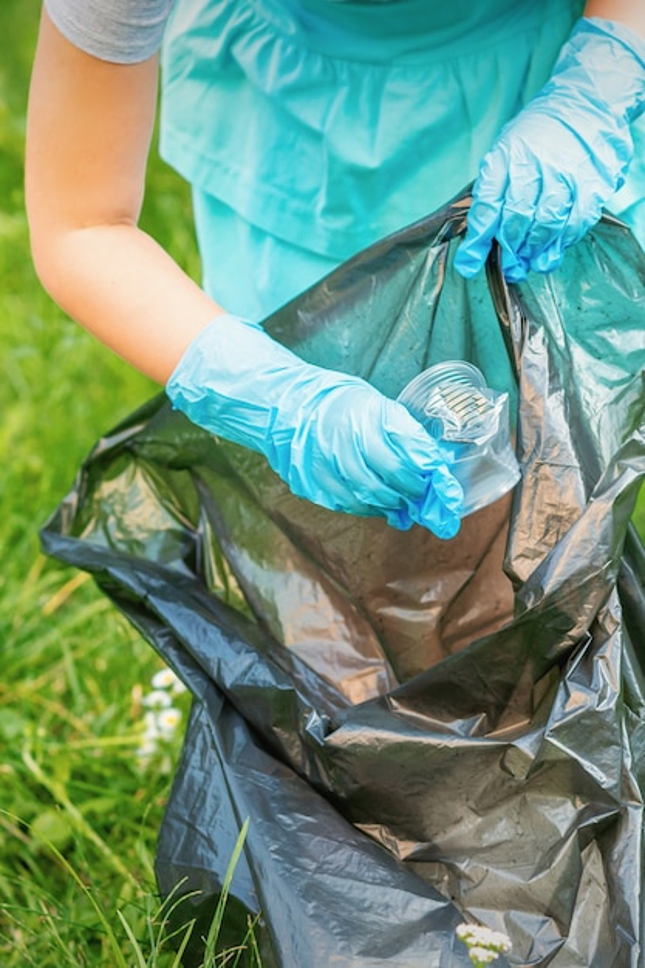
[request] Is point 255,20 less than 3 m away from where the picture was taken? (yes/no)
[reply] Yes.
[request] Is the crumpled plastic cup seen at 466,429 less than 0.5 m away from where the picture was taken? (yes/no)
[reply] No.
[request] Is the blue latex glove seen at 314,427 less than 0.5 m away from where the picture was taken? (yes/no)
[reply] No.
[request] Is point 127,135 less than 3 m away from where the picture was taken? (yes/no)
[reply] Yes.
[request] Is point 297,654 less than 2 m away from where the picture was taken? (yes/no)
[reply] Yes.
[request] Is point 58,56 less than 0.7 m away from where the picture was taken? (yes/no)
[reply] No.
